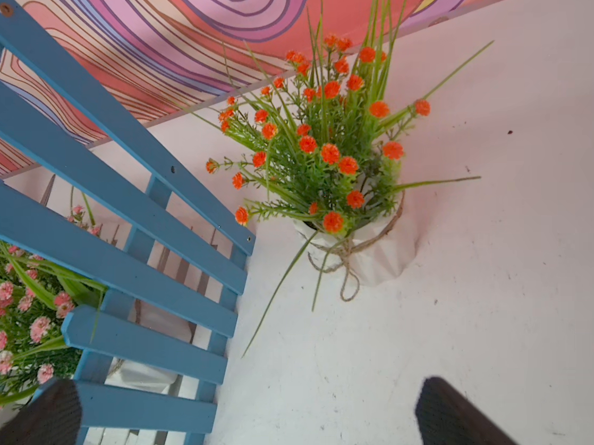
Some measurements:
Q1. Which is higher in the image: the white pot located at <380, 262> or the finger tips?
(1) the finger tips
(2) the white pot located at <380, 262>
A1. (2) the white pot located at <380, 262>

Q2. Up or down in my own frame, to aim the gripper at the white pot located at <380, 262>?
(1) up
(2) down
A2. (2) down

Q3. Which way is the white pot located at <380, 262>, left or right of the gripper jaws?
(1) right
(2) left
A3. (1) right

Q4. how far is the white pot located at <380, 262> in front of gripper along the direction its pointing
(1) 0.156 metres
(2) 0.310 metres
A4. (1) 0.156 metres

